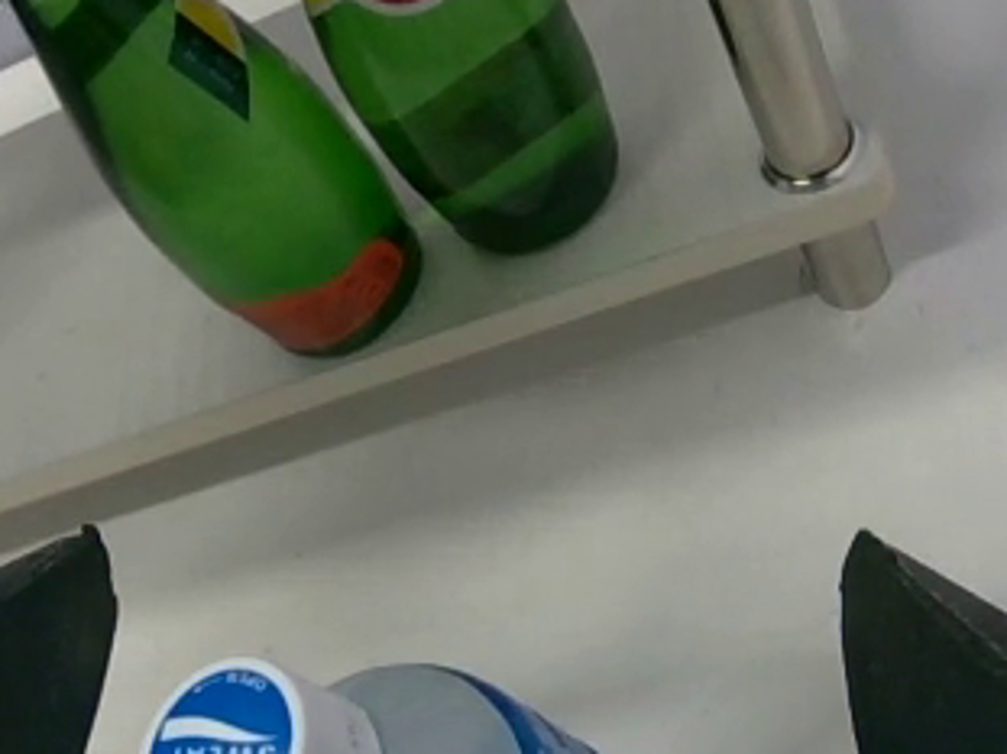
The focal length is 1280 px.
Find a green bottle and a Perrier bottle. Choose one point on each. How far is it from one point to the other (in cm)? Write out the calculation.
Green bottle: pixel (218, 140), depth ≈ 33.8 cm
Perrier bottle: pixel (441, 21), depth ≈ 32.4 cm
Difference across the image ≈ 6.6 cm
Depth difference = 33.8 − 32.4 = 1.4 cm
Straight-line distance = √(difference across the image² + depth difference²) = √(6.6² + 1.4²) = 6.7 cm
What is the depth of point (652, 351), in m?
0.44
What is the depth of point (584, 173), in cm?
37.8
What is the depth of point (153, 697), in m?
0.46
